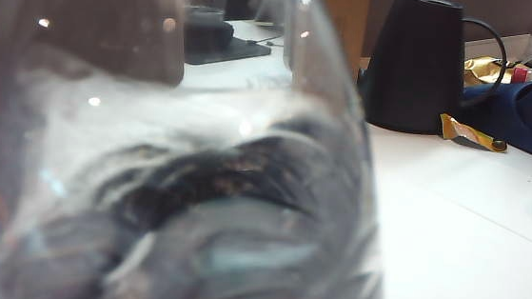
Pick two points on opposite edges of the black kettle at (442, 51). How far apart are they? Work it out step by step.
Physical span ≈ 17.2 cm
Endpoints: (408, 131), (462, 6)
Apparent span = √((462 − 408)² + (131 − 6)²) = 136 px
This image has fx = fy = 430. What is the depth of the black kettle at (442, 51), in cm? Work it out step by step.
Depth = focal length × physical span / apparent span = 430 × 17.2 / 136 = 54.4 cm
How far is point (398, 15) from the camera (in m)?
0.570
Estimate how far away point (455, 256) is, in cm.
34.6
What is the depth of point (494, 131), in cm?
58.3
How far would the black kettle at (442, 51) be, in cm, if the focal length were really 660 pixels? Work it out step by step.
Depth = focal length × physical span / apparent span = 660 × 17.2 / 136 = 83.5 cm
